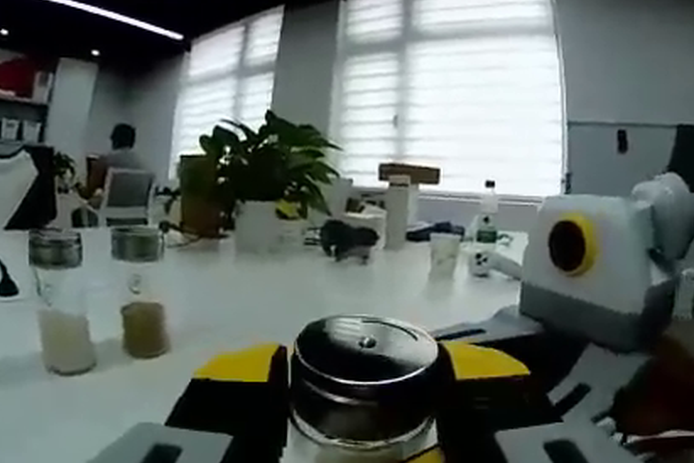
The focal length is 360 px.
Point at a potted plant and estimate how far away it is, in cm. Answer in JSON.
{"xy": [255, 168], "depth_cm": 87.8}
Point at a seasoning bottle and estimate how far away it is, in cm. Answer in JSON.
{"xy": [362, 404], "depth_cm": 8.3}
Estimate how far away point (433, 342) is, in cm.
10.4
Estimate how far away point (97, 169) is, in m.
2.13
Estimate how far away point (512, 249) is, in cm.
106.8
